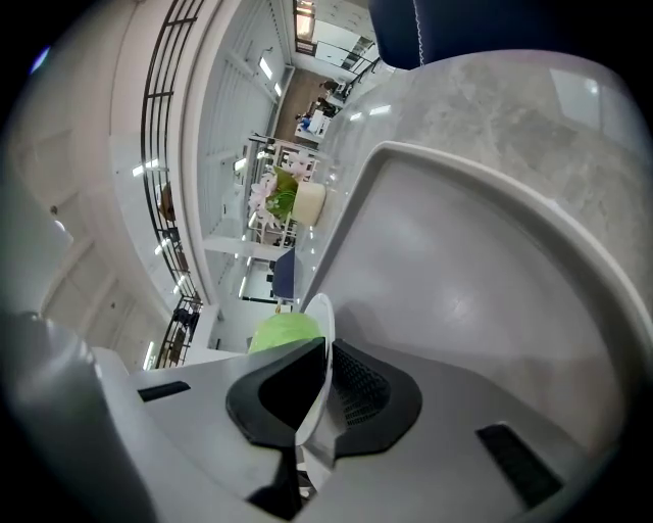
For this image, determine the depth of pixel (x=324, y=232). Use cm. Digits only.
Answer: 34.3
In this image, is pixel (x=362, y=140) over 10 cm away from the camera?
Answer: Yes.
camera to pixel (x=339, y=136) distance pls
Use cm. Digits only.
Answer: 38.6
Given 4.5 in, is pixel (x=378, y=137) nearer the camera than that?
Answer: No.
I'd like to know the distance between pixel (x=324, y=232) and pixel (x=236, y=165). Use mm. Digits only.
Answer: 4110
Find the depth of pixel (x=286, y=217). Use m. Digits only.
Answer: 0.399
